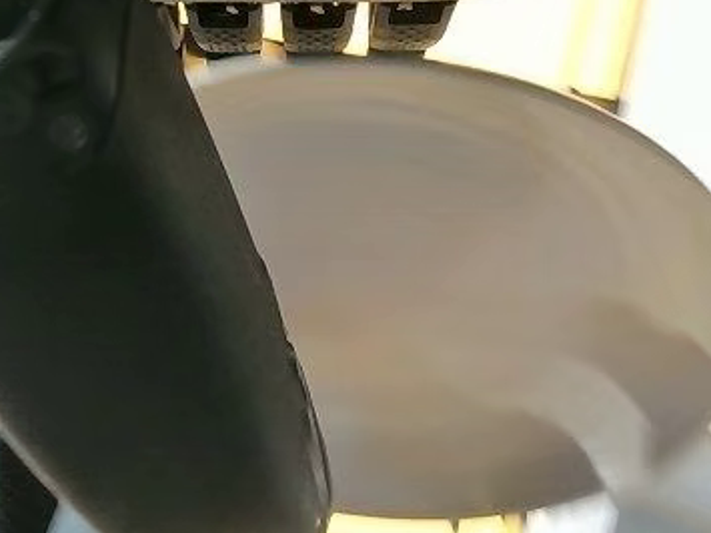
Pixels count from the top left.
Roughly how far is pixel (525, 277) from pixel (561, 117) in the actual scene?
A: 4.7 cm
B: 8.6 cm
A: 4.7 cm

Roughly how far is pixel (239, 339) from pixel (175, 509) in the actual scene?
A: 1.8 cm
B: 2.9 cm
C: 0.8 cm
D: 1.2 cm
B: 2.9 cm

Roughly how far is pixel (63, 347) from pixel (621, 285) in the actual scene?
A: 10.6 cm
B: 14.9 cm
B: 14.9 cm

